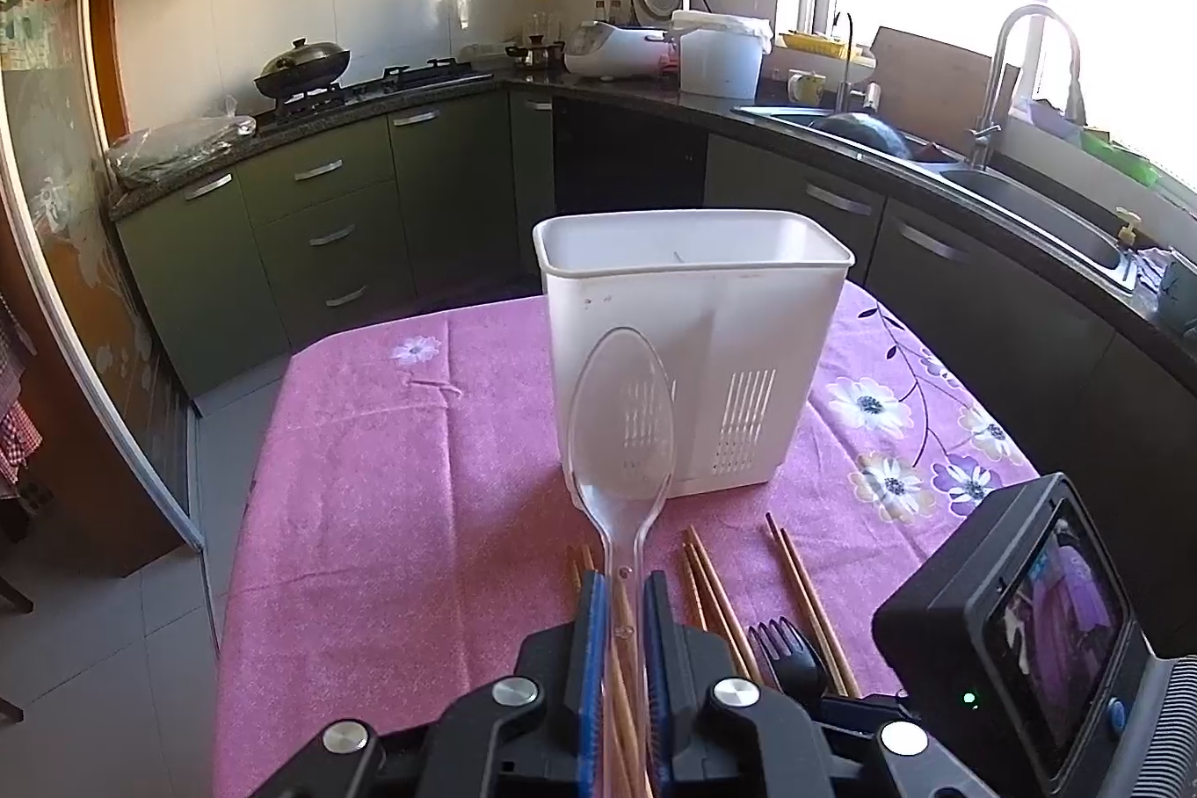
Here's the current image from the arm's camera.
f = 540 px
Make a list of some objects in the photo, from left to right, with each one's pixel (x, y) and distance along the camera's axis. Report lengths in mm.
1. black wok with lid: [305, 67], 1087 mm
2. white rice cooker: [598, 49], 1140 mm
3. white plastic bucket: [721, 55], 992 mm
4. white plastic basket: [736, 308], 229 mm
5. black fork: [798, 671], 241 mm
6. stainless steel sink: [923, 151], 880 mm
7. wooden cutting board: [932, 90], 891 mm
8. metal faucet: [989, 124], 760 mm

